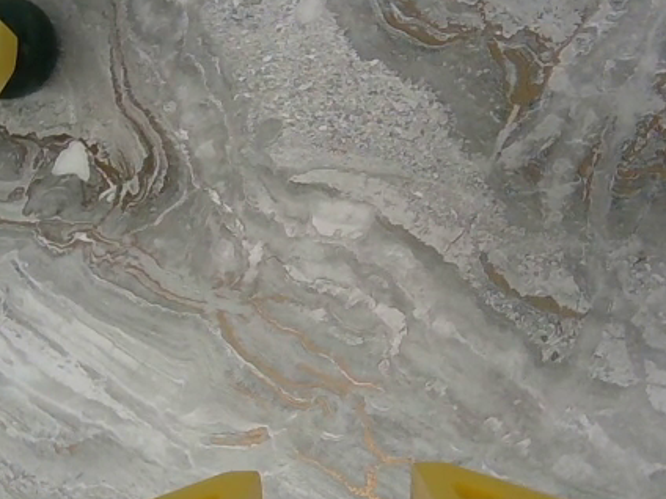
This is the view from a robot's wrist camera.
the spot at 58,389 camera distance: 261 mm.
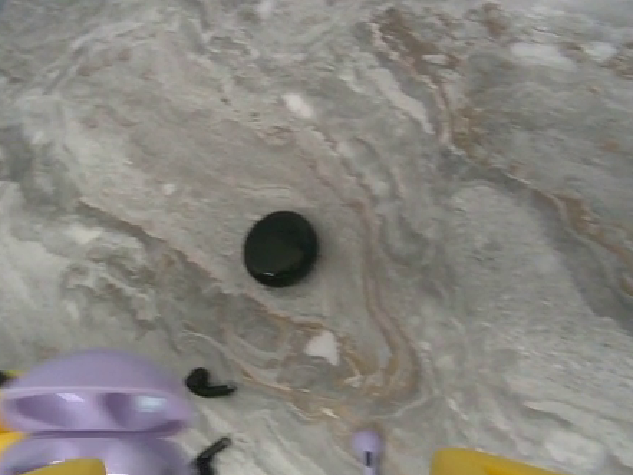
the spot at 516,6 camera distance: 378 mm.
